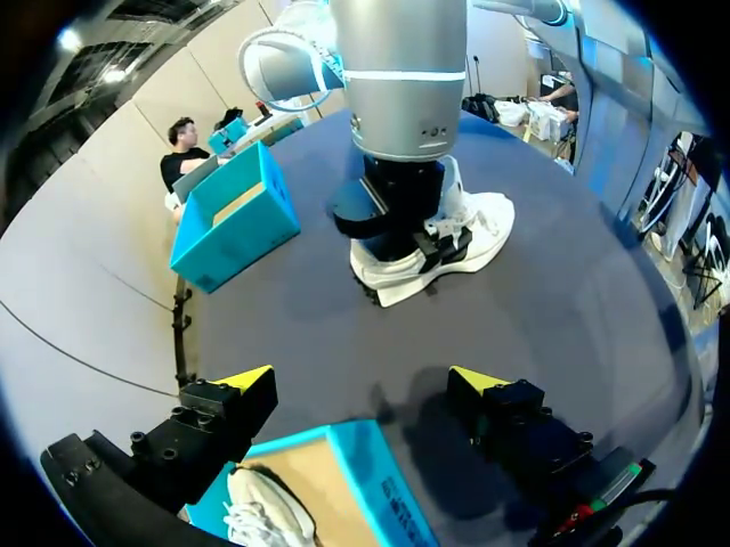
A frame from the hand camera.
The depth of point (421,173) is 20 cm.
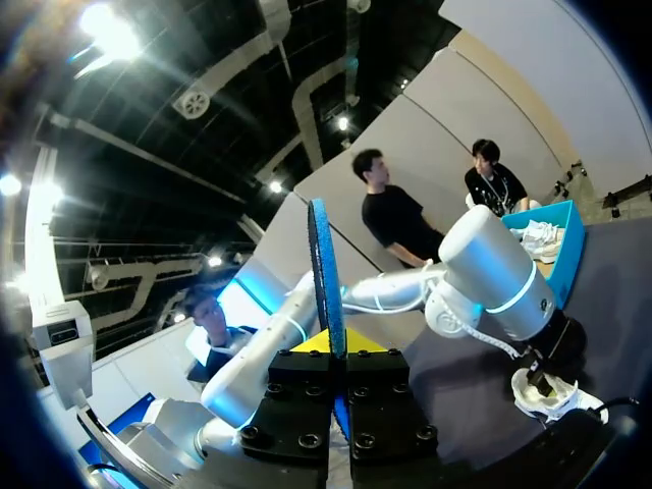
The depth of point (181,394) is 177 cm.
